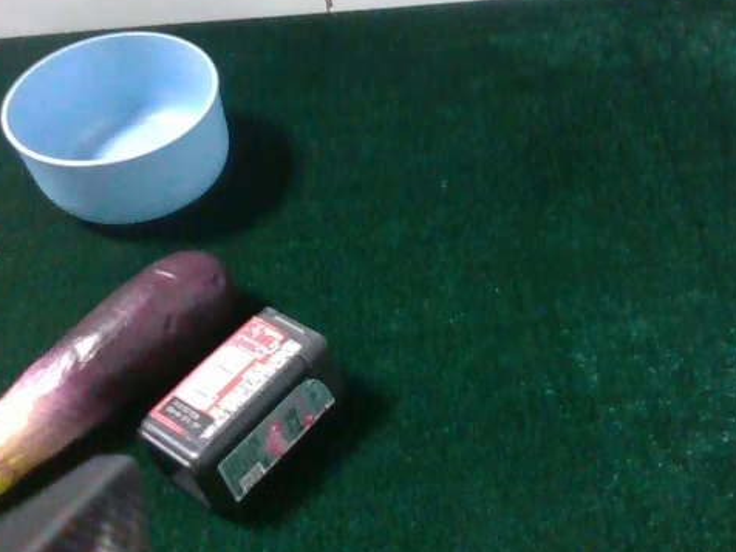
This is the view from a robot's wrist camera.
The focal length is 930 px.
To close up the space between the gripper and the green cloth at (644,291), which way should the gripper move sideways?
right
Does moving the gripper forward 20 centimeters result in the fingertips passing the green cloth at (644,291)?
no
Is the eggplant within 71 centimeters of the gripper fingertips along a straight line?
yes
